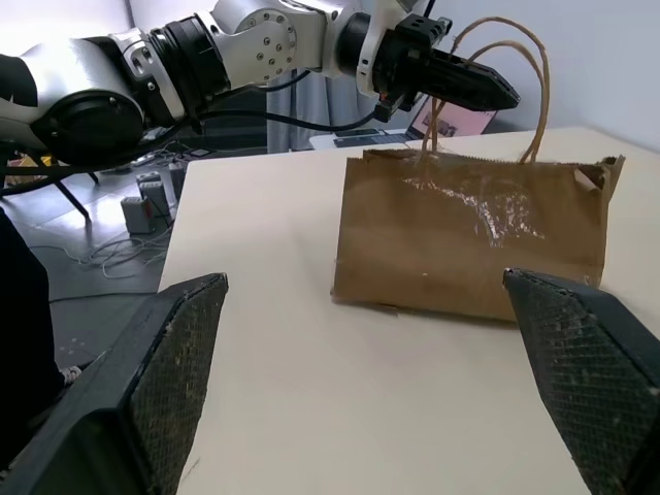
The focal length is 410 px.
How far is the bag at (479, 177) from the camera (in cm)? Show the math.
Actual size ≈ 19.9 cm
Endpoints: (348, 162), (613, 193)
Size in pixels = √((613 - 348)² + (193 - 162)²) = 267 px
Depth = focal length × actual size / size in pixels = 410 × 19.9 / 267 = 30.6 cm
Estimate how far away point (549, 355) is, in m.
0.08
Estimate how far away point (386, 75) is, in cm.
31.0
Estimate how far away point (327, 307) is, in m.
0.36
